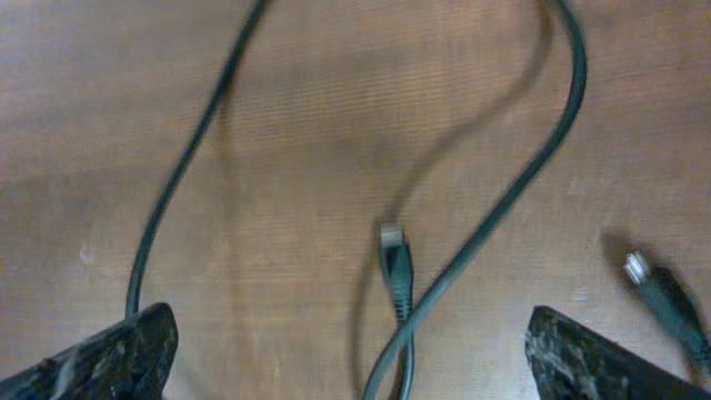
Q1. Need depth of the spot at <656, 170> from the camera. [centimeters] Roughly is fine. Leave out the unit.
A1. 17

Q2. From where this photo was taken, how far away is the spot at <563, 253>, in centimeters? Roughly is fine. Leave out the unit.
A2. 17

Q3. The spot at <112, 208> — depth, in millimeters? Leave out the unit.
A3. 221

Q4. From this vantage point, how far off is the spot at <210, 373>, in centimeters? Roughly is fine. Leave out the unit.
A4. 20

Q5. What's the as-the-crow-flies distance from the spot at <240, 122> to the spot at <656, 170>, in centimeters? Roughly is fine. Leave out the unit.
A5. 21

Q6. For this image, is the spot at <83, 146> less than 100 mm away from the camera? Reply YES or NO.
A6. NO

